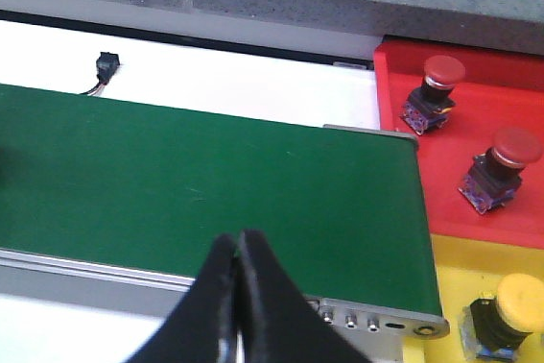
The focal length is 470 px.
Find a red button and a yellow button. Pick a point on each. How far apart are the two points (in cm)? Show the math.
Red button: at (442, 69), depth ≈ 44.0 cm
Yellow button: at (519, 290), depth ≈ 29.9 cm
Gap across the image ≈ 16.0 cm
Depth gap = 44.0 - 29.9 = 14.1 cm
Distance = sqrt(gap across the image^2 + depth gap^2) = sqrt(16.0^2 + 14.1^2) = 21.3 cm
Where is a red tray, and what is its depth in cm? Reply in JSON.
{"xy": [500, 94], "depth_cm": 53.4}
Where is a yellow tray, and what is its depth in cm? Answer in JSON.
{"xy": [472, 266], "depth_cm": 38.7}
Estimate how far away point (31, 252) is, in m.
0.307
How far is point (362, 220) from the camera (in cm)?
33.7
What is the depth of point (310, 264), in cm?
31.2
